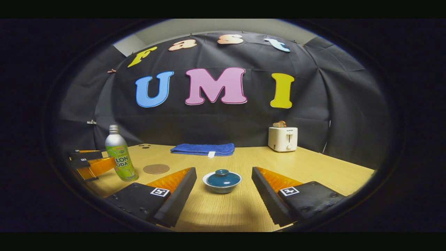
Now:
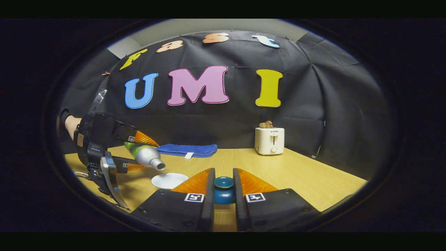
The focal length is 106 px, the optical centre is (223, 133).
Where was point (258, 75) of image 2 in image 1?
[273, 78]
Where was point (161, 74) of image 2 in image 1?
[177, 72]
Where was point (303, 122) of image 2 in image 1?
[310, 123]
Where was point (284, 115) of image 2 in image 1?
[294, 115]
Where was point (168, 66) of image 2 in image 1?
[184, 64]
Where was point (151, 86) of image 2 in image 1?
[166, 84]
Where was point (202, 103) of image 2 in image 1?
[221, 103]
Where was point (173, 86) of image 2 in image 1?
[191, 85]
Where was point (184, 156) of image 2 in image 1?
[206, 155]
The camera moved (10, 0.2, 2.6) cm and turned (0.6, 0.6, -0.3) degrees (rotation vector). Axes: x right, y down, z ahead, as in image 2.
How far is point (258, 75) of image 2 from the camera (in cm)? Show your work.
Same point in image 1: (273, 78)
Lens distortion: too large to triangulate
Depth ≈ 48.9 cm
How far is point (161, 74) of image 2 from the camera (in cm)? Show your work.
Same point in image 1: (177, 72)
Lens distortion: too large to triangulate
Depth ≈ 45.5 cm
